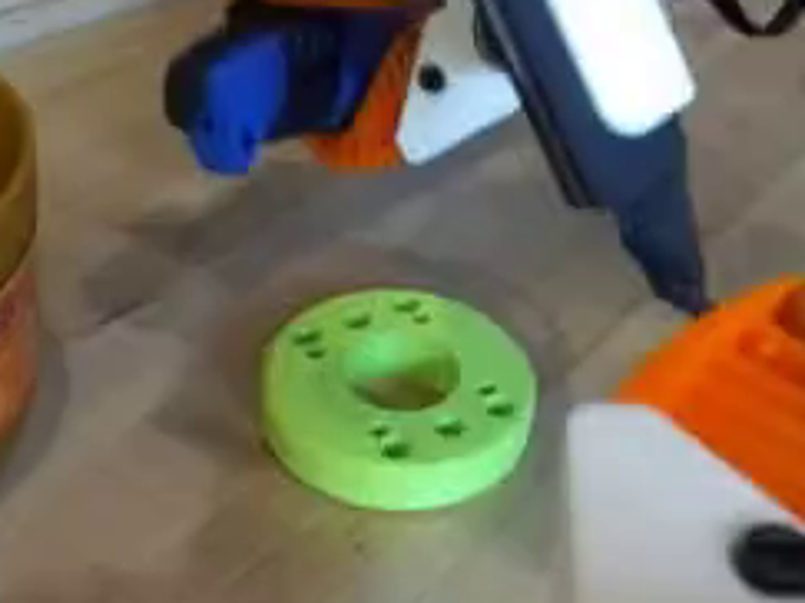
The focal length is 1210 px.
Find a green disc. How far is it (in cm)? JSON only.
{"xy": [399, 379], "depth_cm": 40.6}
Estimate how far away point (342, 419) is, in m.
0.369
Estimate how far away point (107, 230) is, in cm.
46.3
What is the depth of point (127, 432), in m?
0.381
